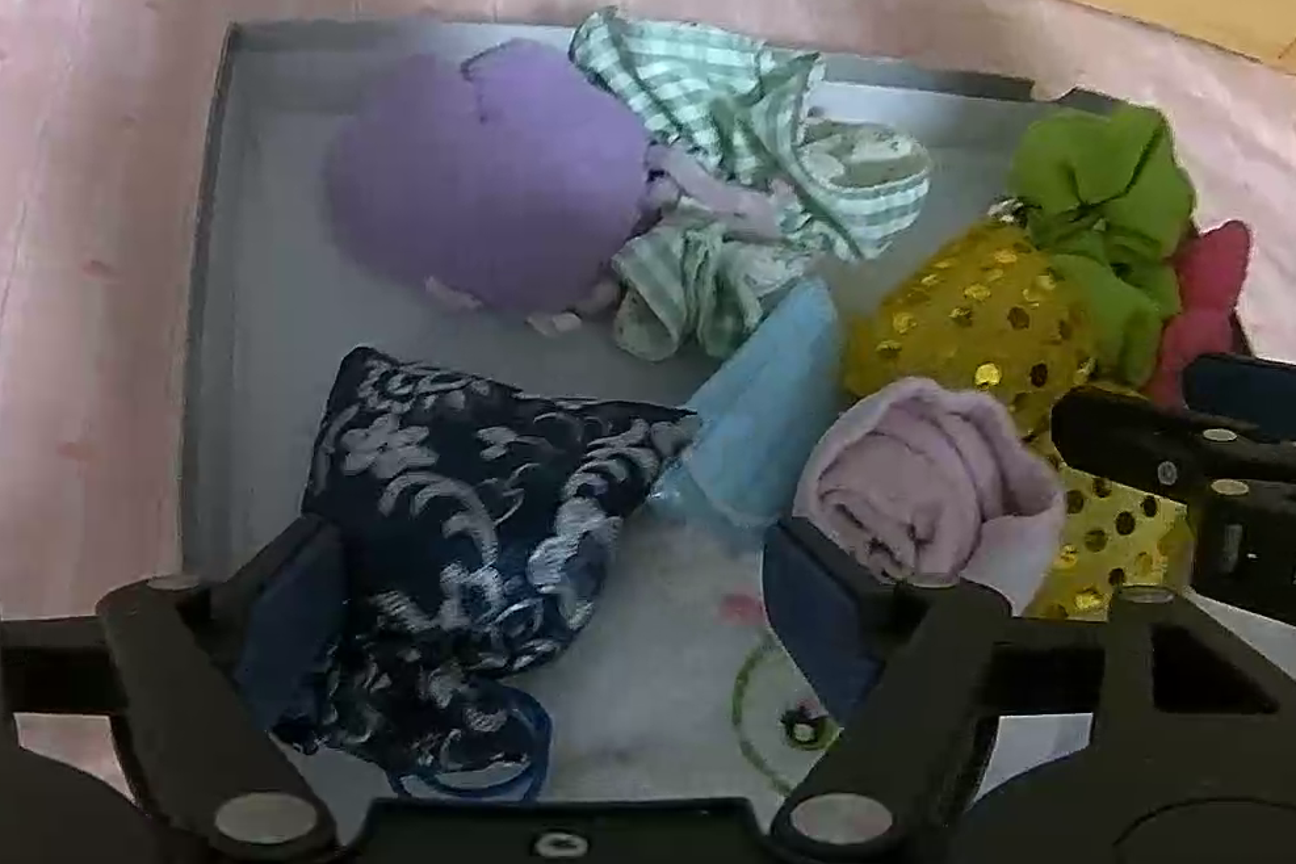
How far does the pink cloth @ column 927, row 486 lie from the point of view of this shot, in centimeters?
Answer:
19.2 centimeters
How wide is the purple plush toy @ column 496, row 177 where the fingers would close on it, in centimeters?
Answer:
7.6 centimeters
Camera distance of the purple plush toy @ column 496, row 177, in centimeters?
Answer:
23.3 centimeters
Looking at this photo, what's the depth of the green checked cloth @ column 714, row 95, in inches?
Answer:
9.3 inches
